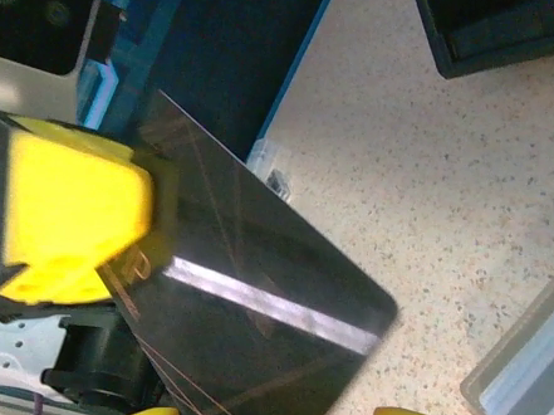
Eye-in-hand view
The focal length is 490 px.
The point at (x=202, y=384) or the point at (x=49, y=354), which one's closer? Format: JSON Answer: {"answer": "point at (x=202, y=384)"}
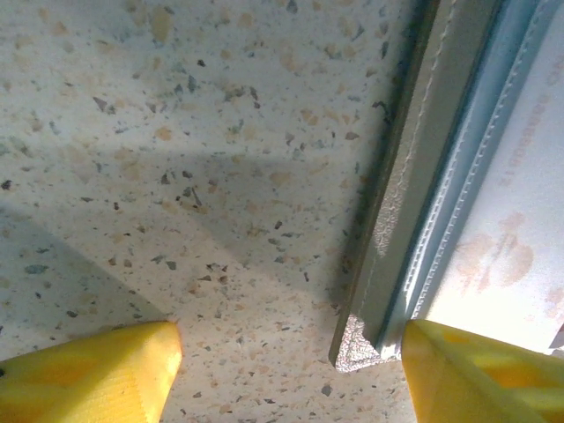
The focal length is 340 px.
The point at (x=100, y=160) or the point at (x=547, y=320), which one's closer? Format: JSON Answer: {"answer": "point at (x=100, y=160)"}
